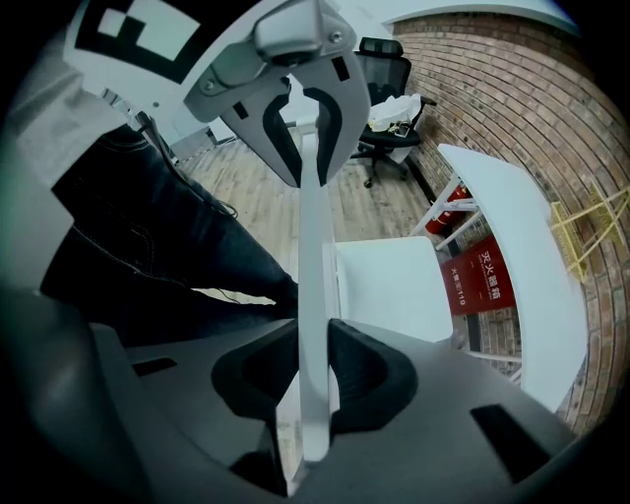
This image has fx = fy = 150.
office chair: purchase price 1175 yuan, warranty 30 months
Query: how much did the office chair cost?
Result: 1175 yuan
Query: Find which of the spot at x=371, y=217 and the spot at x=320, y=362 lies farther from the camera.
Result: Between the spot at x=320, y=362 and the spot at x=371, y=217, the one that lies farther from the camera is the spot at x=371, y=217.
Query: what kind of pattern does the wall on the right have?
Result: it has a brick pattern in brownish tones with pale mortar lines.
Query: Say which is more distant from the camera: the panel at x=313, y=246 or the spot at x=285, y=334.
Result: Out of the panel at x=313, y=246 and the spot at x=285, y=334, the one further from the camera is the panel at x=313, y=246.
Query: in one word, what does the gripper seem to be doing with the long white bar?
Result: holding
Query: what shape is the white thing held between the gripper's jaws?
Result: it's long, thin and straight, like a bar with a rounded end.
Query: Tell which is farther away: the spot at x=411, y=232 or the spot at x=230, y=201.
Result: Looking at the spot at x=411, y=232 and the spot at x=230, y=201, the one further back is the spot at x=230, y=201.
